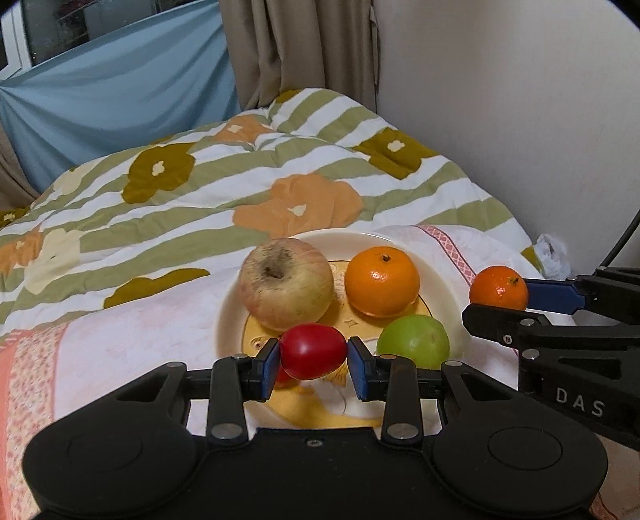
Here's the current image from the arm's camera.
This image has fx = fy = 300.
Would you say the surface at (297,415) is behind the surface at (136,387), depth-wise, from the camera's view? Return JSON. -> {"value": true}
Would you say the surface at (64,201) is behind the surface at (238,412), depth-wise, from the camera's view? Return JSON. -> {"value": true}
Would you say the surface at (457,304) is behind the surface at (151,192), depth-wise, from the camera's view? Return JSON. -> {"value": false}
Estimate the distance from the camera to the surface at (272,368). Measure in millimetres. Return JSON. -> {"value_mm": 121}
Estimate, in the real 3D scene, the distance from the surface at (297,415) to the surface at (238,412). Measure in millimetres. Return JSON. -> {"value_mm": 145}
